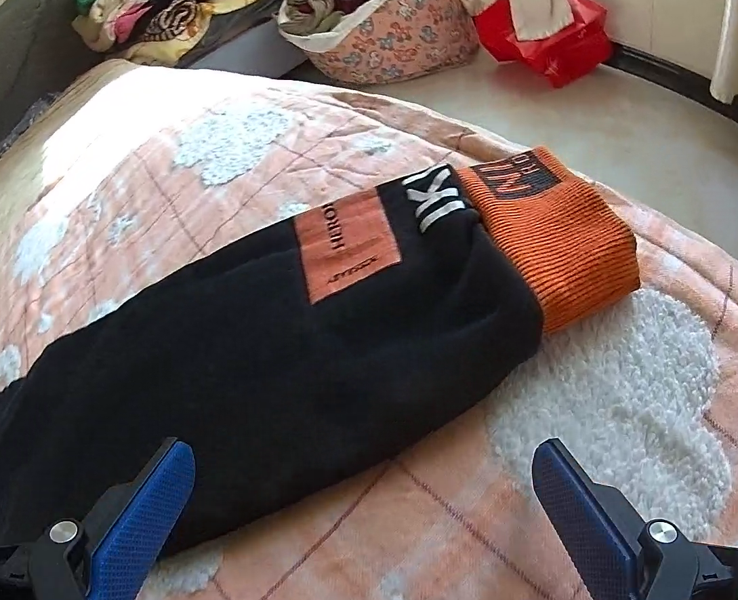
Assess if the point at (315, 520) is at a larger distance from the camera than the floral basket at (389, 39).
nope
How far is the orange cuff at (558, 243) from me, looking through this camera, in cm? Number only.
12.9
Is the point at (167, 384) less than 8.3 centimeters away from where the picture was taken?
nope
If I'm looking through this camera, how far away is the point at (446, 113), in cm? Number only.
108.6
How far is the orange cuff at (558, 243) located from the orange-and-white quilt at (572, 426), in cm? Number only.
6.0
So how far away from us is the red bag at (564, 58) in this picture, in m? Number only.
0.971
